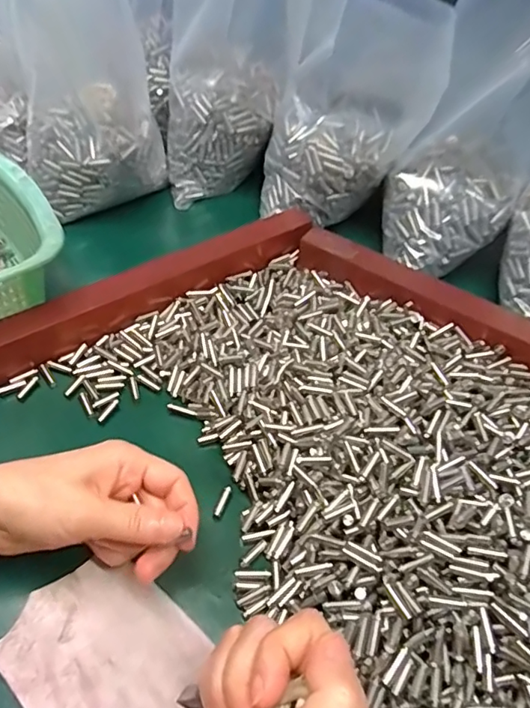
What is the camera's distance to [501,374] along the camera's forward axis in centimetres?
40.8

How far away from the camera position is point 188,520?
0.275 m

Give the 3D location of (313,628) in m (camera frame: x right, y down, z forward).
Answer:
(0.018, 0.108, 0.208)

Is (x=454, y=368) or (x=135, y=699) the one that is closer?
(x=135, y=699)

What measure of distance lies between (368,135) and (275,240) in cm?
12.3

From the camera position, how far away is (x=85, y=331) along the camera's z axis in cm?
40.8

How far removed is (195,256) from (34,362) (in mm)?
153

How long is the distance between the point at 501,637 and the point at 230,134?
0.453 metres

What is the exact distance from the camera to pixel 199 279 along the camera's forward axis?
44.9 cm

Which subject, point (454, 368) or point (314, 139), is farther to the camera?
point (314, 139)

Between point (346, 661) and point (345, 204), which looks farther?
point (345, 204)

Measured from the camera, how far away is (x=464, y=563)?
29.6 cm

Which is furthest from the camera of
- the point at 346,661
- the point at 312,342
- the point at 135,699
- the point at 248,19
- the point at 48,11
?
the point at 248,19

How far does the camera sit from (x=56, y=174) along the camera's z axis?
480mm

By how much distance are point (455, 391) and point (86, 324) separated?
280 millimetres

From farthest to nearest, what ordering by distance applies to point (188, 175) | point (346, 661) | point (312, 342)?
point (188, 175), point (312, 342), point (346, 661)

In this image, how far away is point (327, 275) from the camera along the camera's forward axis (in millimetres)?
470

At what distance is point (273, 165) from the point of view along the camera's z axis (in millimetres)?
512

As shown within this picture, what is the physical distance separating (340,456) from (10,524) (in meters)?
0.185

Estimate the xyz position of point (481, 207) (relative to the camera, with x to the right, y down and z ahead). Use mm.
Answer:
(174, -118, 451)

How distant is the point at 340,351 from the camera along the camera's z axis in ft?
1.291

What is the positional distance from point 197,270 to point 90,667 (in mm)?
292

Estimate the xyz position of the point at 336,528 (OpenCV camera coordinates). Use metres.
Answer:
(0.040, 0.099, 0.302)
